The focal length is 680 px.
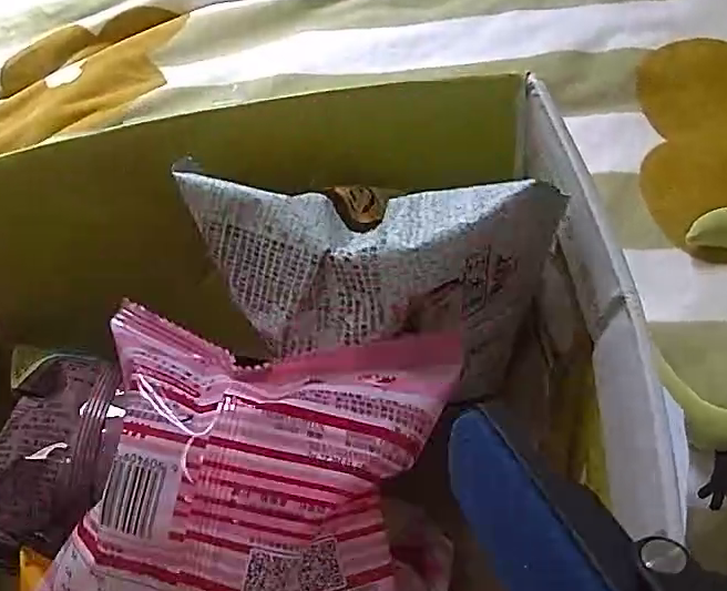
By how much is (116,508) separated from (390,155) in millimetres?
141

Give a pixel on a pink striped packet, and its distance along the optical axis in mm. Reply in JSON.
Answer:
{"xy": [235, 503], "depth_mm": 161}

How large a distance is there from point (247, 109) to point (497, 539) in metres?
0.160

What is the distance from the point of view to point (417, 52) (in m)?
0.626

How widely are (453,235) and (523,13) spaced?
0.535m

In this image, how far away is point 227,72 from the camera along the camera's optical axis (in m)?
0.633

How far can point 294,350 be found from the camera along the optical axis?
204mm

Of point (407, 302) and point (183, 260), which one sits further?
point (183, 260)

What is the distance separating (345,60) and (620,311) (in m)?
0.521

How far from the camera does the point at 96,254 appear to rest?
0.251 m

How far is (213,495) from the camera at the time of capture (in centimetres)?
16.1

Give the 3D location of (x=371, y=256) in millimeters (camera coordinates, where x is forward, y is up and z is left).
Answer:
(188, 11, -2)

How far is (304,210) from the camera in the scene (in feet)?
0.649

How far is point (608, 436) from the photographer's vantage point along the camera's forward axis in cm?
17.0

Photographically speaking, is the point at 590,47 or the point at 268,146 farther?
the point at 590,47

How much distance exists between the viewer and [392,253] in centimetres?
18.7

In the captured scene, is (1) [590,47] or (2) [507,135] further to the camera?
(1) [590,47]

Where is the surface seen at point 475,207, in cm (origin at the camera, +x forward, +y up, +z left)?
(18.6, 2.3, -3.2)
